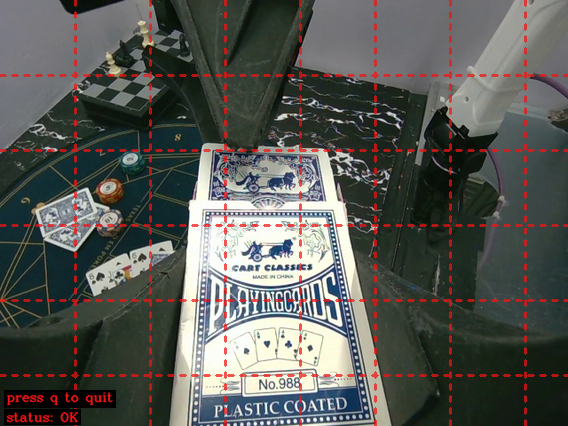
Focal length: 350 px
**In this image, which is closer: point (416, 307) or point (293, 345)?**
point (416, 307)

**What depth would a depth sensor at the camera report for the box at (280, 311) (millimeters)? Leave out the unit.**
119

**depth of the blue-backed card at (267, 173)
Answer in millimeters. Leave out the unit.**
164

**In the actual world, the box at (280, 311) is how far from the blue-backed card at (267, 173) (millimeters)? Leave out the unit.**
70

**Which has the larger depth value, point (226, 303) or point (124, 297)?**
point (226, 303)

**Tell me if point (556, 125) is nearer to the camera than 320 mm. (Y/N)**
N.

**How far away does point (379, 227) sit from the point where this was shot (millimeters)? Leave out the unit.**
563

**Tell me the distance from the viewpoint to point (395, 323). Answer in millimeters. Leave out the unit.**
99

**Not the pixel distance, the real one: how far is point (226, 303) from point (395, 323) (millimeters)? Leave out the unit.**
55

